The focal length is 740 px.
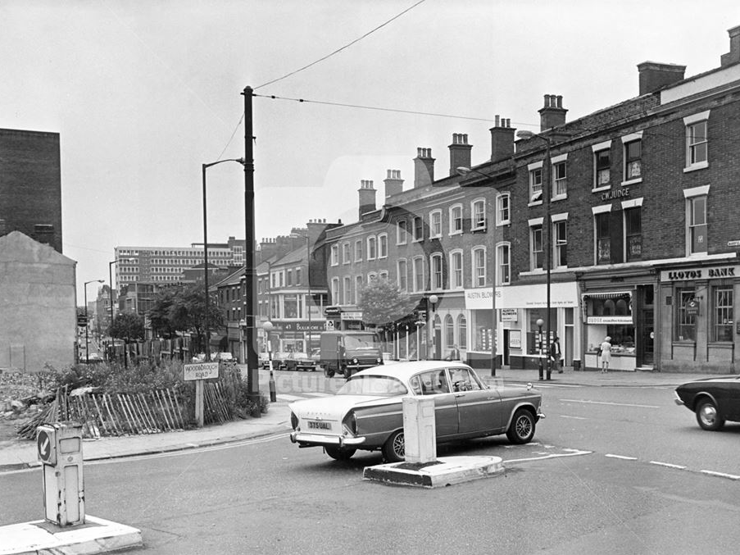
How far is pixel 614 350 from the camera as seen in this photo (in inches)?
1312

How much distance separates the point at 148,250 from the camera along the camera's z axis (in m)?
47.7

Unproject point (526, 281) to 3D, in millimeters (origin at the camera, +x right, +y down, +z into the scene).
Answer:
(8302, 218, 38945)

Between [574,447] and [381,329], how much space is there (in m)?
28.3

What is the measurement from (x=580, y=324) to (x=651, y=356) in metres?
4.78

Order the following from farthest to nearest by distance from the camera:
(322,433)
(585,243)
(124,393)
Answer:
(585,243)
(124,393)
(322,433)

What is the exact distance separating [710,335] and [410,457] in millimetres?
22391

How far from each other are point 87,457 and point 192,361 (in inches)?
230

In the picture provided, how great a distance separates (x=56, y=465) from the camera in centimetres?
739

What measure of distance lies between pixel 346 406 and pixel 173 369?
7987 mm

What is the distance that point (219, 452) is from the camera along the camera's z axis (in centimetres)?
1339

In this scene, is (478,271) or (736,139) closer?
(736,139)

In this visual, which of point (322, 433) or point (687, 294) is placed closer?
point (322, 433)

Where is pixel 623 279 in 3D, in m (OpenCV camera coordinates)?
(11.26, 0.11, 32.60)

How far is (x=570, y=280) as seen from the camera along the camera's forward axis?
36.0 m

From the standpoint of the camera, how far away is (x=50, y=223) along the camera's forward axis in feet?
145

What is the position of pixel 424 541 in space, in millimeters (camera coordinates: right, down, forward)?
(496, 2386, 6647)

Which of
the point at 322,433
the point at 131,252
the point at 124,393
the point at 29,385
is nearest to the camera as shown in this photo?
the point at 322,433

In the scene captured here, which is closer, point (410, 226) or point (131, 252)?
point (410, 226)

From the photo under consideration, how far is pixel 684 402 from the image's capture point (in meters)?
13.6

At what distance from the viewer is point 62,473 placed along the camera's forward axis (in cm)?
732

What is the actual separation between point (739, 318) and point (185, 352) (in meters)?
19.7

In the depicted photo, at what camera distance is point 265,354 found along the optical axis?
5030cm
